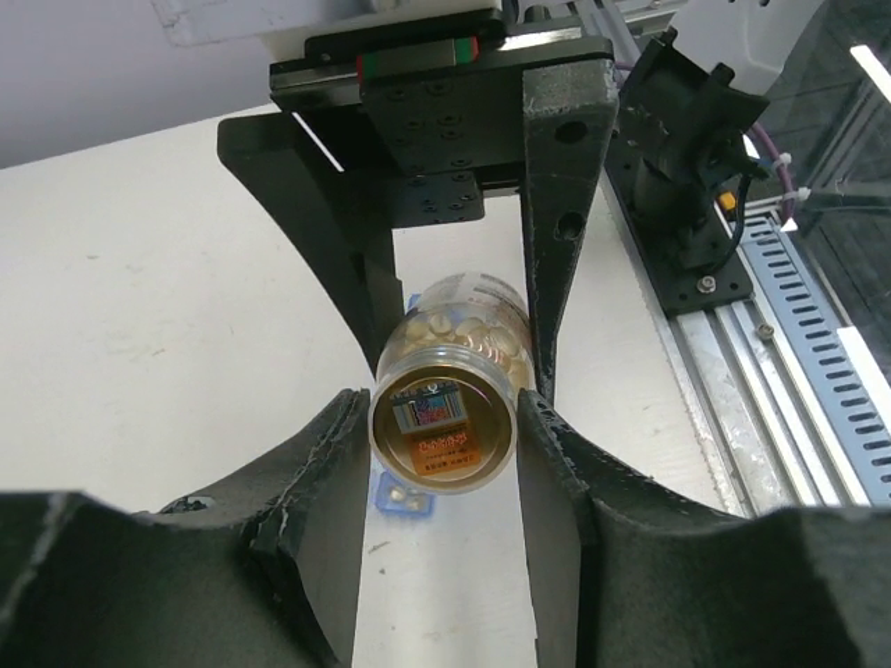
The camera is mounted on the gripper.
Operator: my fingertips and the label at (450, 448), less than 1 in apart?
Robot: Yep
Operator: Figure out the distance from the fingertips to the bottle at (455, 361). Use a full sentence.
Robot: The Euclidean distance from the gripper fingertips to the bottle at (455, 361) is 15 mm.
